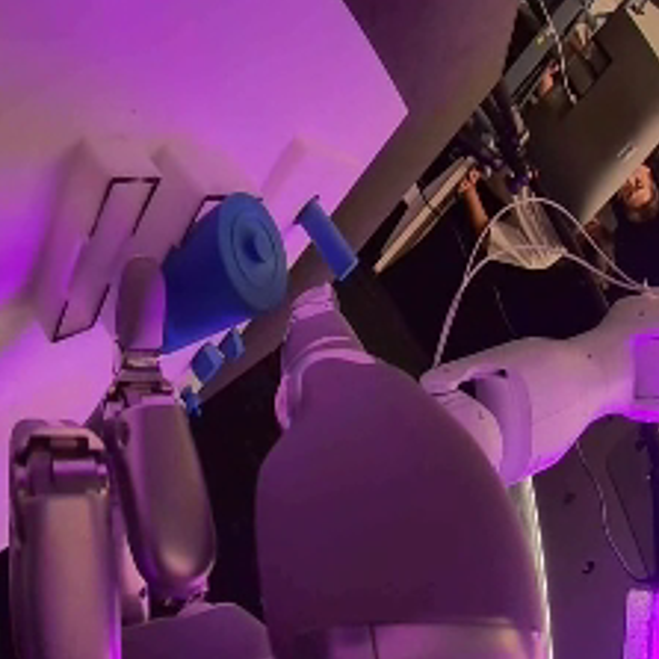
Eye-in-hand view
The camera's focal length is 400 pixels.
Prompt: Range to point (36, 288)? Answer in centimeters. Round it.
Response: 10 cm

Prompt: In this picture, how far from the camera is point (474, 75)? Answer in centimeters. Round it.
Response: 44 cm

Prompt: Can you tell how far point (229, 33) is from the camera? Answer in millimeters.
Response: 100 mm

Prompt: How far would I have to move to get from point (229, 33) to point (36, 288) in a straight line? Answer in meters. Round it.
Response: 0.08 m

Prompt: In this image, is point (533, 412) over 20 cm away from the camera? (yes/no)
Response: Yes

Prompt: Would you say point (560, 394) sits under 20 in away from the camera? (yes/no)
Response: Yes

